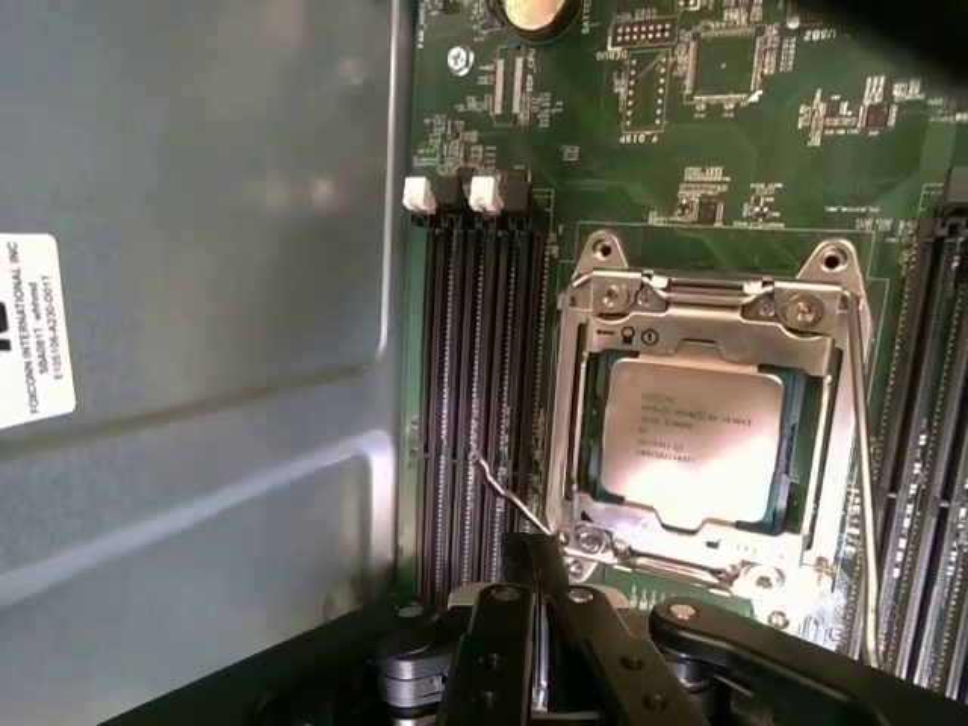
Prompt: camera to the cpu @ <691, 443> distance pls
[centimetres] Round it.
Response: Around 15 centimeters

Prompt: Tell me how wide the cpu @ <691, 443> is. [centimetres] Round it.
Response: Around 4 centimeters

